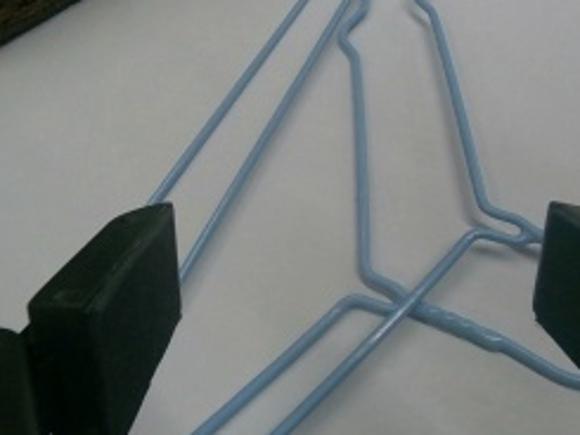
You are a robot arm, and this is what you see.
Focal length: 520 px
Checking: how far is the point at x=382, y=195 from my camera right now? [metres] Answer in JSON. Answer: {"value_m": 0.216}
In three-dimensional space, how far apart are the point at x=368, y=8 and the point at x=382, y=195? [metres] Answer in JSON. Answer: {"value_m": 0.127}
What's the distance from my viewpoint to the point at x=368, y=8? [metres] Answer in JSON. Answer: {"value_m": 0.284}
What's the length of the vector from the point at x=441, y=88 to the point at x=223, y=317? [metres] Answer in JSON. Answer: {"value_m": 0.148}
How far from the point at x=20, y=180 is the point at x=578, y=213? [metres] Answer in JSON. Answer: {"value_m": 0.247}
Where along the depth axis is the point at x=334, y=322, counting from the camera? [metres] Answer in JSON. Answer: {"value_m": 0.188}
